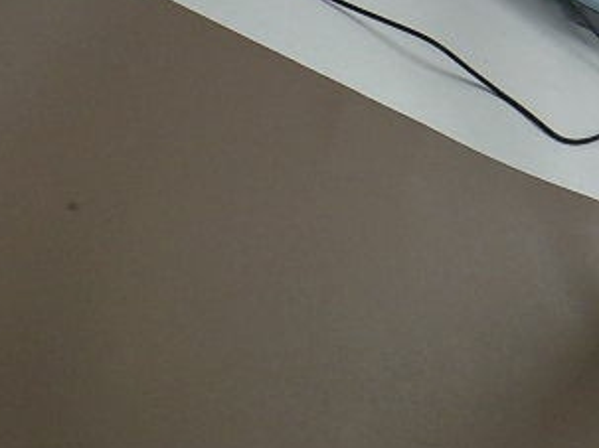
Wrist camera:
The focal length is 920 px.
camera range to pixel column 542, row 401 - 352 millimetres.
distance camera to pixel column 85, row 99 - 345 millimetres.
pixel column 176, row 233 depth - 329 millimetres.
nearest to cam (pixel column 514, row 12|pixel column 135, row 125) - Pixel column 135, row 125.
nearest pick (pixel column 327, row 328, pixel column 499, row 247) - Pixel column 327, row 328.
d(pixel column 514, row 12, pixel column 542, row 401) - 389 millimetres.
